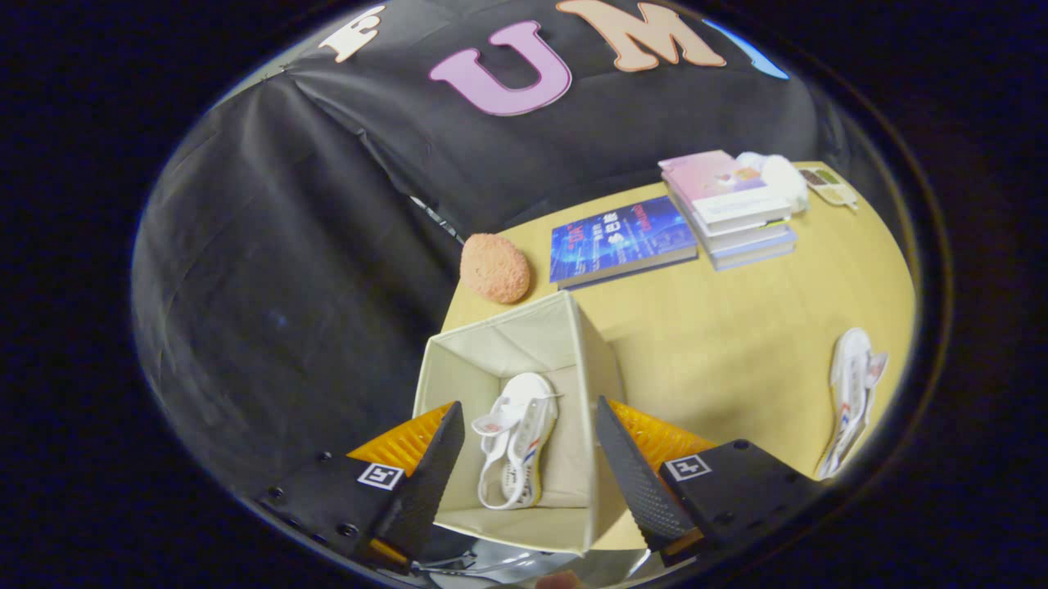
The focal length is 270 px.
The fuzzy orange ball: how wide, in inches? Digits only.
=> 5.9
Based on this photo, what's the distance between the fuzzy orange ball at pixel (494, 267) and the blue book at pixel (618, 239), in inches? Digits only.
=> 9.2
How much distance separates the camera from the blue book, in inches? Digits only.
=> 17.6
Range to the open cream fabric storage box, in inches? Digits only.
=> 7.9
